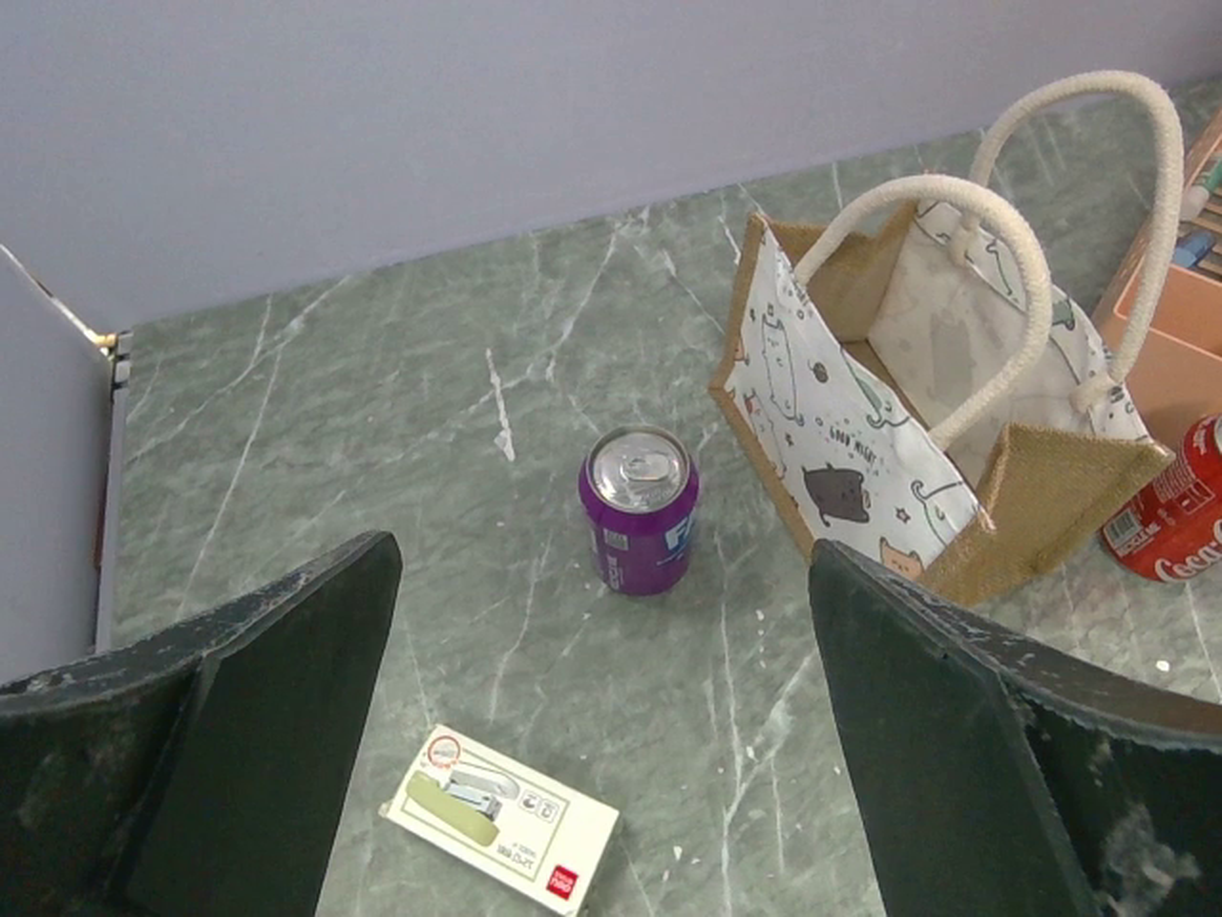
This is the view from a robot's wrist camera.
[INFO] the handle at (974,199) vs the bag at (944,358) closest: The handle.
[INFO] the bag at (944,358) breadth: 25.3 centimetres.
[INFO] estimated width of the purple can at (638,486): 5.6 centimetres.
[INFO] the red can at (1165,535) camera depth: 42.9 centimetres.
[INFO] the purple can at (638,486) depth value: 38.8 centimetres.
